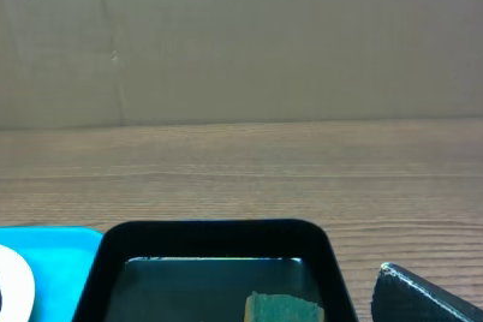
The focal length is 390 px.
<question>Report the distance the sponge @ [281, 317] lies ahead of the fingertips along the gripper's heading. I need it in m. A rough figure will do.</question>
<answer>It's 0.12 m.</answer>
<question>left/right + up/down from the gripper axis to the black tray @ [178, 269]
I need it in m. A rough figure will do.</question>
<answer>To center the black tray @ [178, 269] on the tool axis, the gripper moves 0.01 m to the left and 0.18 m down.</answer>
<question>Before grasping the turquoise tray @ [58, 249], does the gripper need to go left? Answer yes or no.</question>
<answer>yes</answer>
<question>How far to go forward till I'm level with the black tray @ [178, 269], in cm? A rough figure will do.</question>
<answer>Around 20 cm to go.</answer>
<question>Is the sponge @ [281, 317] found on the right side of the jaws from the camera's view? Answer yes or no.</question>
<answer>yes</answer>
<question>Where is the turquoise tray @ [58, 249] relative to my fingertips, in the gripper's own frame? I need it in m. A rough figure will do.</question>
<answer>You'd move 0.12 m to the left, 0.18 m down and 0.23 m forward.</answer>
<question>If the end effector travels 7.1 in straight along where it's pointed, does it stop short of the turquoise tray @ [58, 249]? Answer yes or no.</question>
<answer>yes</answer>
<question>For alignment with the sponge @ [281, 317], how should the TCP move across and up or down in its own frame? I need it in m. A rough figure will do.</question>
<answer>To center the sponge @ [281, 317] on the tool axis, the gripper moves 0.07 m to the right and 0.15 m down.</answer>
